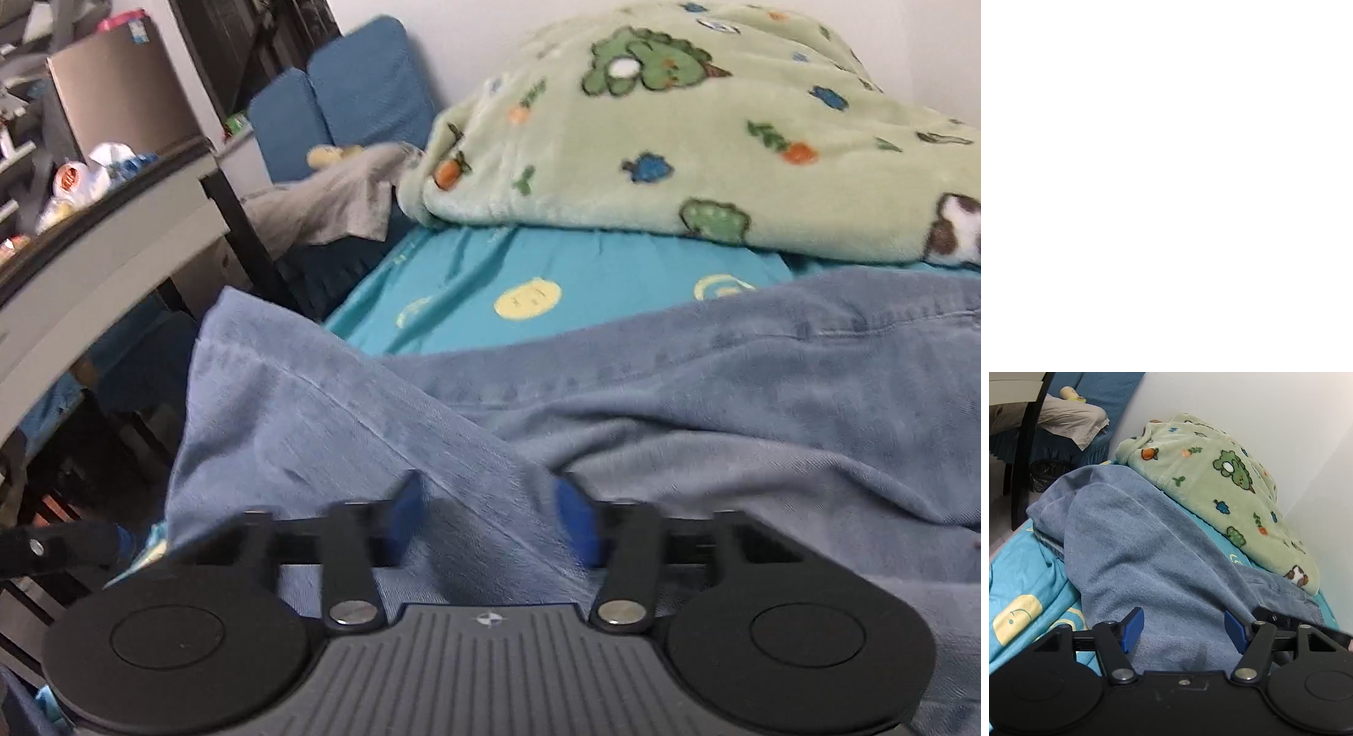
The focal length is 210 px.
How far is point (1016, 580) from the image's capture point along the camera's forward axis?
222 millimetres

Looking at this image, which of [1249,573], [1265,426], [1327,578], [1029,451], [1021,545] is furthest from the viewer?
[1265,426]

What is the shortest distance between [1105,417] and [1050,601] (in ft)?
3.086

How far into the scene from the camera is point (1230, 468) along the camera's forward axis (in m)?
0.677

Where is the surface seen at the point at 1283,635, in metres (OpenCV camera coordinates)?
(0.055, 0.040, 0.086)

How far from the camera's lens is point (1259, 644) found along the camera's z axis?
0.073 meters

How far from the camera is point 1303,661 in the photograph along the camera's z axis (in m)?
0.057

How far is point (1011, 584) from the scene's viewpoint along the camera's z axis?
214mm

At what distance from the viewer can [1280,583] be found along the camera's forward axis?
463mm

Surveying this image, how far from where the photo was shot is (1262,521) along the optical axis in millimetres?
665

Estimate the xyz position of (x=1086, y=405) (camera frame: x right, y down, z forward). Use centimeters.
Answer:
(-37.6, -64.3, 67.7)

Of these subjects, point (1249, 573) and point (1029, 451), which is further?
point (1029, 451)

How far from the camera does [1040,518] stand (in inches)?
9.59

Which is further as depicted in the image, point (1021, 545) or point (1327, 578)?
point (1327, 578)

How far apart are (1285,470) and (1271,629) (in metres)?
1.334

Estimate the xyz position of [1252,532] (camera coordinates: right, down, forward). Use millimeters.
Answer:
(254, -69, 620)

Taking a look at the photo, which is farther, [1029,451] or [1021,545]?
[1029,451]

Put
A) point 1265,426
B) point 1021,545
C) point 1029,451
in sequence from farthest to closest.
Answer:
1. point 1265,426
2. point 1029,451
3. point 1021,545

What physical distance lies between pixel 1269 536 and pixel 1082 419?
0.832 m

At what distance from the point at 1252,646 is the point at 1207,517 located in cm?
55.4

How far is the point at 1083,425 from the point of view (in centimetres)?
65.1

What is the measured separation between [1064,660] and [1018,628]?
0.162 m

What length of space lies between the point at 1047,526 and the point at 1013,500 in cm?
61.4
